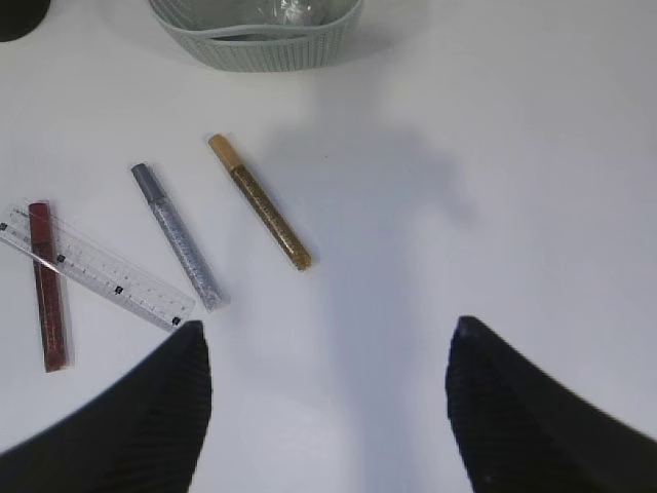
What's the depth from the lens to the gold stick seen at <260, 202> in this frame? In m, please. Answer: 0.397
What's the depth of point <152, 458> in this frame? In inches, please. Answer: 3.4
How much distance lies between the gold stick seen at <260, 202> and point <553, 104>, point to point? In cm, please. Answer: 25.4
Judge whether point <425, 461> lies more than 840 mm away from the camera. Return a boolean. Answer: false
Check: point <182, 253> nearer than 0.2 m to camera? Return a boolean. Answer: false
